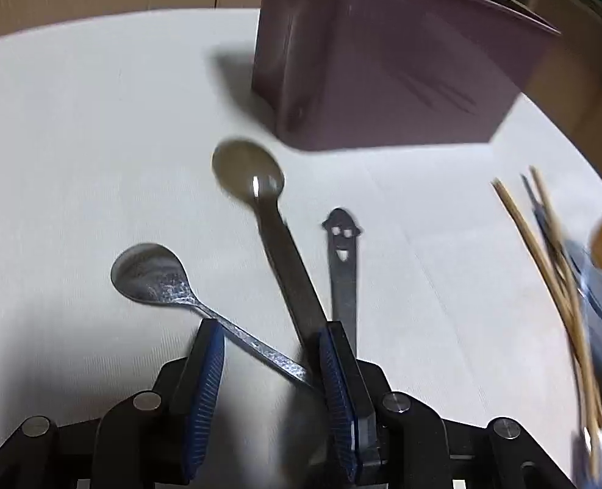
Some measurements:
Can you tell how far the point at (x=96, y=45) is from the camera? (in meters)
Its depth is about 0.230 meters.
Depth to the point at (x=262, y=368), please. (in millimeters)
Around 124 millimeters.
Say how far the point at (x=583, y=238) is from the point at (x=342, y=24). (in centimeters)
Approximately 22.4 centimeters.
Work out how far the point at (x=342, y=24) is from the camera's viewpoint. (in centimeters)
Around 13.7 centimeters.
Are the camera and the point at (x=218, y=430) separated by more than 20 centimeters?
No
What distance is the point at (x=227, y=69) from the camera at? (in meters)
About 0.235 meters.
